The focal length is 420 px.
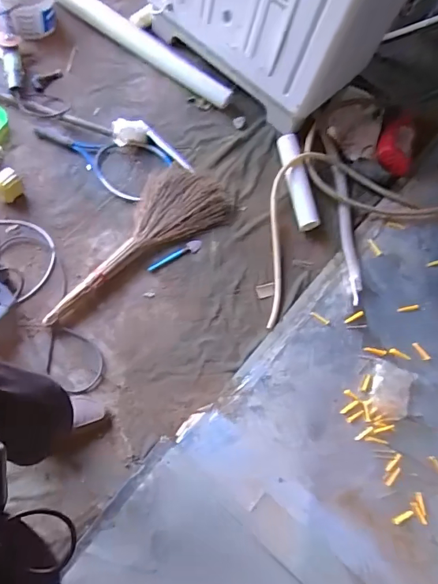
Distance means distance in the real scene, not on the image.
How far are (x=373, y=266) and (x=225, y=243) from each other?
1.513ft

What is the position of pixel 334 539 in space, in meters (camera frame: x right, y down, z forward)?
(0.281, 0.635, 1.087)

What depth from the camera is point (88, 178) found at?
4.596 feet

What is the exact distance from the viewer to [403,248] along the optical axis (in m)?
1.431

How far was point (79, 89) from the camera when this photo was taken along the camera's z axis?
1498 millimetres

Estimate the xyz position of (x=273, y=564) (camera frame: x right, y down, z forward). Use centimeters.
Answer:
(12.2, 66.8, 101.1)

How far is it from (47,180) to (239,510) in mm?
1155

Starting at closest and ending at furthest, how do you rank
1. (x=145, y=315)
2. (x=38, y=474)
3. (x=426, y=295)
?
(x=38, y=474) < (x=145, y=315) < (x=426, y=295)

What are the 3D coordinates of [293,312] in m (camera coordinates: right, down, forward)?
(0.207, 0.070, 1.306)

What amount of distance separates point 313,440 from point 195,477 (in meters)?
0.344

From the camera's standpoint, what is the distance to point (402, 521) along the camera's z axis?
115.5cm

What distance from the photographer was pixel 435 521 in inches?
46.03

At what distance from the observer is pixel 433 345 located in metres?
1.335

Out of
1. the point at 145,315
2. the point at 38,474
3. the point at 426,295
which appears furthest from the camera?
the point at 426,295

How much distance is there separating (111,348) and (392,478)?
842mm

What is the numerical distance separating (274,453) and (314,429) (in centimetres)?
13.5

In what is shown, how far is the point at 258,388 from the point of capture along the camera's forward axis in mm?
1208

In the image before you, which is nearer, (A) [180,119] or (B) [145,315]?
(B) [145,315]

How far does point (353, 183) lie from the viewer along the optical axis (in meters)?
1.469

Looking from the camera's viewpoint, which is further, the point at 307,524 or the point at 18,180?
the point at 18,180

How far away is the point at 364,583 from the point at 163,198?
1179 mm

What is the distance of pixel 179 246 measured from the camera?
132.6 centimetres

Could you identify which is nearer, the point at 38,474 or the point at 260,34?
the point at 38,474
